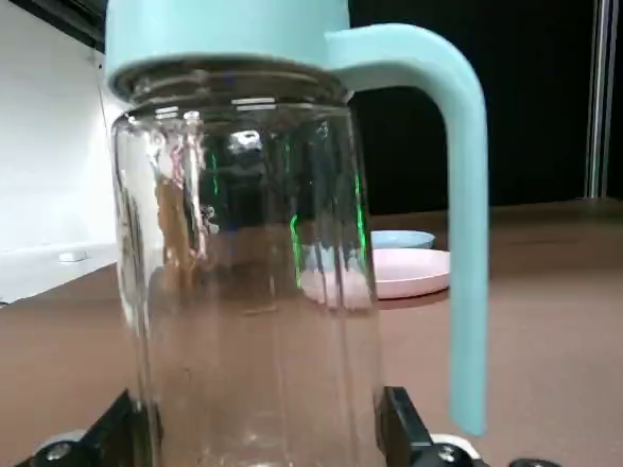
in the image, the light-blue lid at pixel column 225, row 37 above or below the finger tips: above
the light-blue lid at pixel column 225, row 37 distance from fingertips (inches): 5
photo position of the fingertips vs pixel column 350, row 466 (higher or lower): higher
